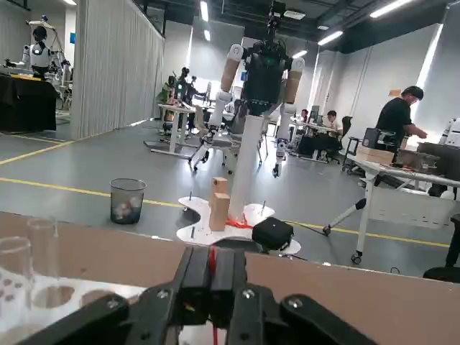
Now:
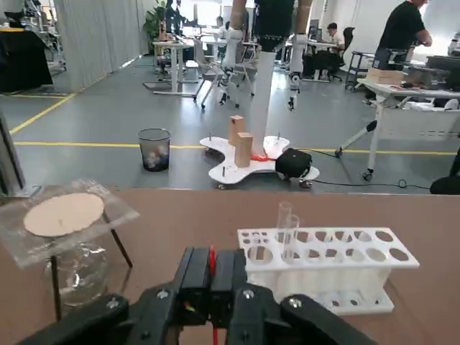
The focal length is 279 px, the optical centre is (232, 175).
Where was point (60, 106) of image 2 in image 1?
[53, 150]
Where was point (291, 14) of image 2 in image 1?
[279, 82]
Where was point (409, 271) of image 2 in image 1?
out of view
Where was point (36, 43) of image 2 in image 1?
[49, 93]
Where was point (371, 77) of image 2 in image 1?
[361, 155]
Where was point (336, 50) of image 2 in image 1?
[335, 134]
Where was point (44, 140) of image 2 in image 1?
[19, 178]
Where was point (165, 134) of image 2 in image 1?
[140, 186]
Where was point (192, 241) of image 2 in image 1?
out of view
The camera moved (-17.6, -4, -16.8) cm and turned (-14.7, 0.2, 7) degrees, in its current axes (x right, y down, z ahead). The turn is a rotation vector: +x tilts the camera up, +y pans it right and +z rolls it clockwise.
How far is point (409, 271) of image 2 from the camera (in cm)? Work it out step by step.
Same point in image 1: out of view, so can't triangulate
Estimated depth: about 45.6 cm
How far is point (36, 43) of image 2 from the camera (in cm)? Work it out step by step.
Same point in image 1: (49, 93)
Lens distortion: small
With the camera's turn undone = (49, 93) rotated by (14.7, -0.2, -7) degrees = (14, 34)
Parallax in x = 14 - 36 = -22 px
Pixels from centre = 14 - 232 = -218 px
Depth = (focal length * move right - pixels from centre * move ahead) / parallax = (279 * (-17.6) - (-218) * (-16.8)) / (-22) = (-4910.4 - 3662.4) / (-22) = -8572.8 / (-22) = 389.7 cm
